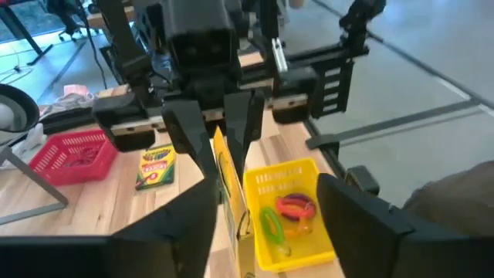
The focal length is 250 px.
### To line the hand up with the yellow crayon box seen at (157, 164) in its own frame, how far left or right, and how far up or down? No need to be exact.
Shift 20 centimeters to the left and 16 centimeters down.

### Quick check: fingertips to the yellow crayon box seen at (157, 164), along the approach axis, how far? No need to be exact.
Something like 36 centimeters.

